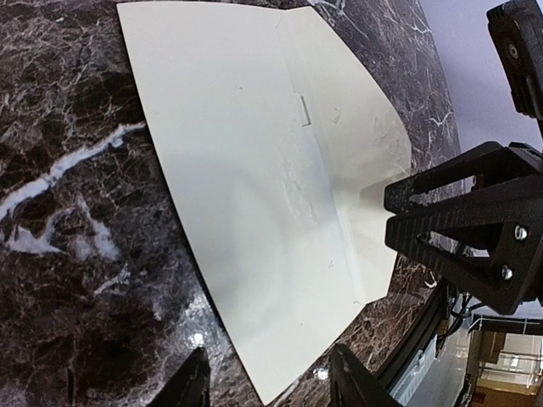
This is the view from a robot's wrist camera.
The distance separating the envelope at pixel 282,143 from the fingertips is 4in.
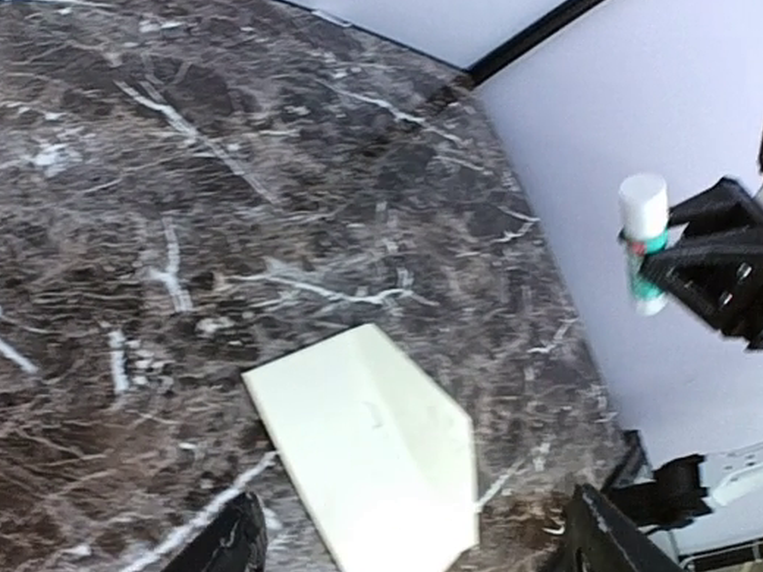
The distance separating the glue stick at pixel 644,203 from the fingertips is 7in.
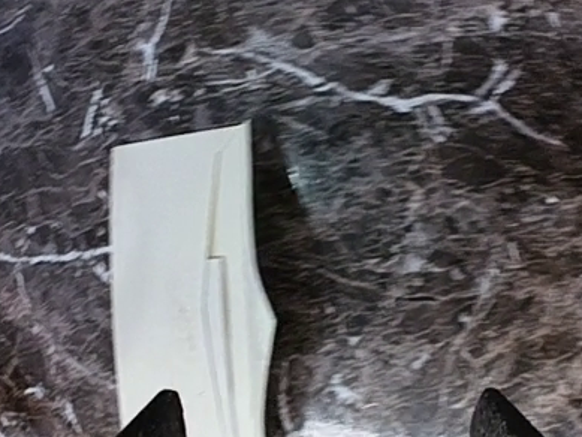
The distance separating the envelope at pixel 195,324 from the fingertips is 9in.
